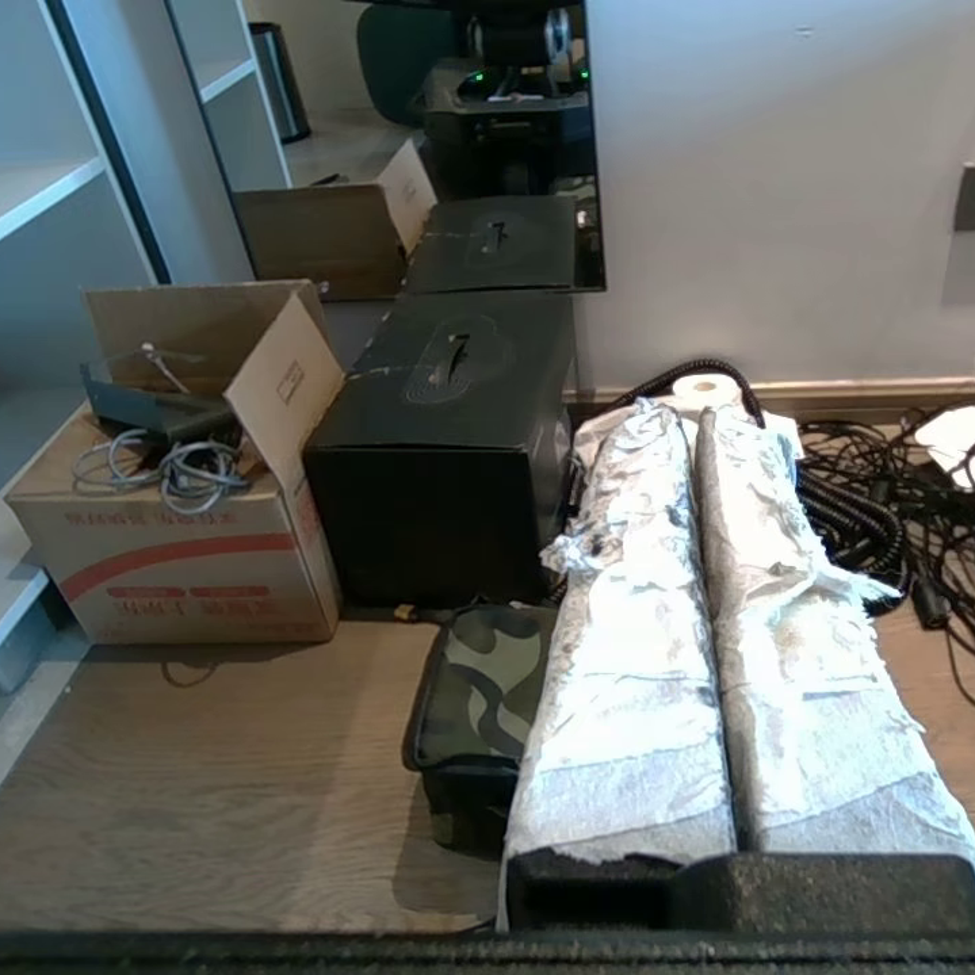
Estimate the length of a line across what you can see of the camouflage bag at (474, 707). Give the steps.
Real size ≈ 22.9 cm
Opposite edges: (440, 844), (500, 605)
Apparent size = √((500 − 440)² + (844 − 605)²) = 246 px
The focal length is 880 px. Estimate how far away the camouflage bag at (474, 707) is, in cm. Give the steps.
Depth = focal length × real size ÷ apparent size = 880 × 22.9 ÷ 246 = 81.9 cm
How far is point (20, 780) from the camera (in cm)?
92.6
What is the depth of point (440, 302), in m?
1.203
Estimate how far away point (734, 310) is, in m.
1.262
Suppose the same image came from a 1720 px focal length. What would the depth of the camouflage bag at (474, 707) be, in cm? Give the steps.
Depth = focal length × real size ÷ apparent size = 1720 × 22.9 ÷ 246 = 160.1 cm
